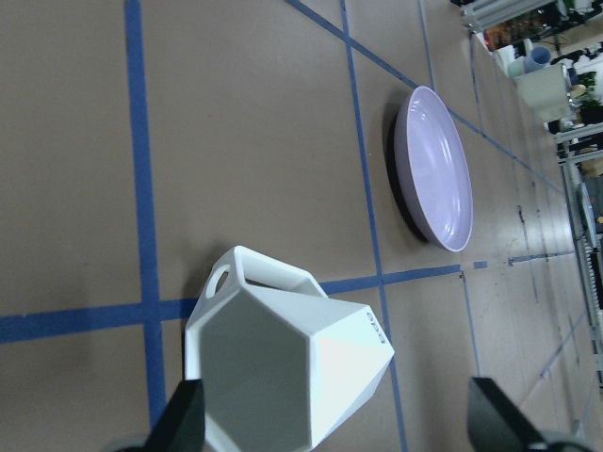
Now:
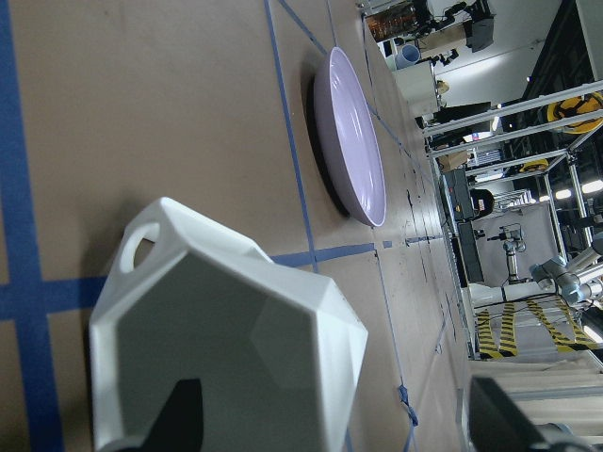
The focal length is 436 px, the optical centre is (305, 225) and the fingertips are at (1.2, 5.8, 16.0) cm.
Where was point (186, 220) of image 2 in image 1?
[249, 263]
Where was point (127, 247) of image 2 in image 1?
[212, 280]
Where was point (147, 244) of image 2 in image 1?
[226, 277]
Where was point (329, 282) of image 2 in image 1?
[359, 310]
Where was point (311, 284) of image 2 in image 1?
[332, 313]
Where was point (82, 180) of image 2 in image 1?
[187, 235]
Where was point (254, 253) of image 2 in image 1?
[308, 284]
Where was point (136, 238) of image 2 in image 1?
[218, 273]
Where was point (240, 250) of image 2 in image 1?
[293, 283]
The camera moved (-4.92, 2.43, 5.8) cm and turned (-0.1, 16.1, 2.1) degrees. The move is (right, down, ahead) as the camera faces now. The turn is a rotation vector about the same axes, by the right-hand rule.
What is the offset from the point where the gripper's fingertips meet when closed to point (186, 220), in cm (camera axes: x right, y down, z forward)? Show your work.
Match in image 1: (249, 263)
Lens distortion: small
Without the rotation = (249, 263) rotated by (0.1, -16.1, -2.1) degrees = (118, 270)
Shift in x = 118 − 186 = -68 px
Pixels from centre = 118 − 305 = -187 px
Depth = (focal length × move right − pixels from centre × move ahead) ÷ shift = (436 × (-4.92) − (-187) × 5.8) ÷ (-68) = (-2145.12 − (-1084.6)) ÷ (-68) = -1060.52 ÷ (-68) = 15.6 cm
Right of the camera = (x − centre x) × depth ÷ focal length = (186 − 305) × 15.6 ÷ 436 = -4.3 cm
Down from the camera = (y − centre y) × depth ÷ focal length = (220 − 225) × 15.6 ÷ 436 = -0.2 cm
From the fingertips = (right, down, depth) − fingertips = (-4.3, -0.2, 15.6) − (1.2, 5.8, 16.0) = (-5.5, -6.0, -0.4) cm
If I closed now, would that point be between the fingertips? no
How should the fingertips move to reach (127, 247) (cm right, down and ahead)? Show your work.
Match in image 1: (212, 280)
Lens distortion: small
Without the rotation = (212, 280) rotated by (0.1, -16.1, -2.1) degrees = (74, 291)
Shift in x = 74 − 127 = -53 px
Pixels from centre = 74 − 305 = -231 px
Depth = (focal length × move right − pixels from centre × move ahead) ÷ shift = (436 × (-4.92) − (-231) × 5.8) ÷ (-53) = (-2145.12 − (-1339.8)) ÷ (-53) = -805.32 ÷ (-53) = 15.2 cm
Right of the camera = (x − centre x) × depth ÷ focal length = (127 − 305) × 15.2 ÷ 436 = -6.2 cm
Down from the camera = (y − centre y) × depth ÷ focal length = (247 − 225) × 15.2 ÷ 436 = 0.8 cm
From the fingertips = (right, down, depth) − fingertips = (-6.2, 0.8, 15.2) − (1.2, 5.8, 16.0) = (-7.4, -5.0, -0.8) cm
If I closed now, would that point be between the fingertips? no
